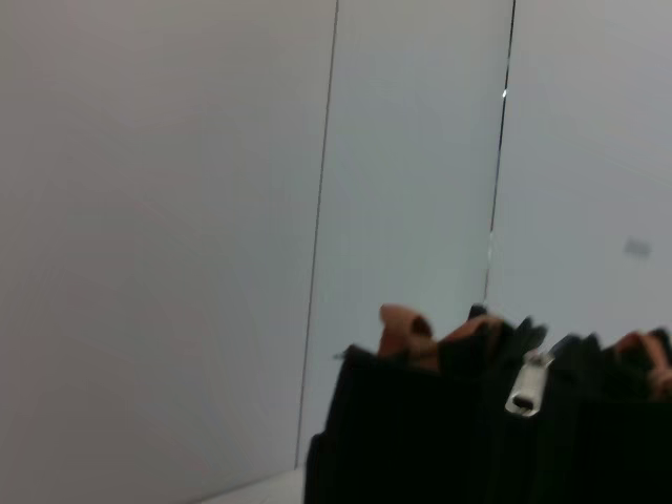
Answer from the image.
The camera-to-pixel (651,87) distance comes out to 0.73 metres.
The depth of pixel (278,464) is 0.54 metres.
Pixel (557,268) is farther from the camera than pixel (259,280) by 0.30 metres.
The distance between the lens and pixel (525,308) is 0.82 metres.
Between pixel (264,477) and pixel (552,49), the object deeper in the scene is pixel (552,49).
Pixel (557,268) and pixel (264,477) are 0.46 metres apart.
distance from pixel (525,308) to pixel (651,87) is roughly 0.30 metres
